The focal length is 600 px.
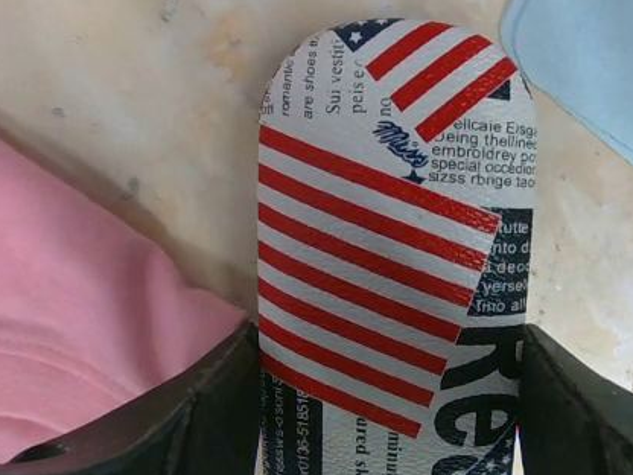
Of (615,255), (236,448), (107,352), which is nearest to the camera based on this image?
(236,448)

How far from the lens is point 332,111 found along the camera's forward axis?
0.395 feet

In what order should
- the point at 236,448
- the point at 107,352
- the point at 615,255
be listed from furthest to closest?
the point at 615,255, the point at 107,352, the point at 236,448

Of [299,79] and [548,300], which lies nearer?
[299,79]

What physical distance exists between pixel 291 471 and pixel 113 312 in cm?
5.4

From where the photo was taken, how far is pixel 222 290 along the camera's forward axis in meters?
0.157

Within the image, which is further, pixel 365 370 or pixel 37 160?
pixel 37 160

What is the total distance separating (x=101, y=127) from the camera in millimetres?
147

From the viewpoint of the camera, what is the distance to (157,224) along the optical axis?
15.2cm

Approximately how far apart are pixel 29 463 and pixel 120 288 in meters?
0.072

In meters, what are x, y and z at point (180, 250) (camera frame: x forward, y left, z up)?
(0.154, 0.034, -0.003)

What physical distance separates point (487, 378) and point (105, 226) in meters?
0.091

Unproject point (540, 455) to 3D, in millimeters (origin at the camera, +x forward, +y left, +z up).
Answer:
(114, -45, -44)

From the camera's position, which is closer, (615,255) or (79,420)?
(79,420)

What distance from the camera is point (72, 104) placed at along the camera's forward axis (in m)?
0.145

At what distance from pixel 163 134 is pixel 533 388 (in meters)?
0.103

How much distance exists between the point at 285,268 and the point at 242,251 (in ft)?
0.100

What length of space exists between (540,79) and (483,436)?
0.301 feet

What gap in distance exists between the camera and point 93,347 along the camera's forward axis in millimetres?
140

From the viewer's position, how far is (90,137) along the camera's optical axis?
0.482 feet

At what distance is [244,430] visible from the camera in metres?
0.123

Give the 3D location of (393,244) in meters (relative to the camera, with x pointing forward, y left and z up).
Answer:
(0.119, -0.016, -0.001)

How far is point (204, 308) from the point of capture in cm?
14.1
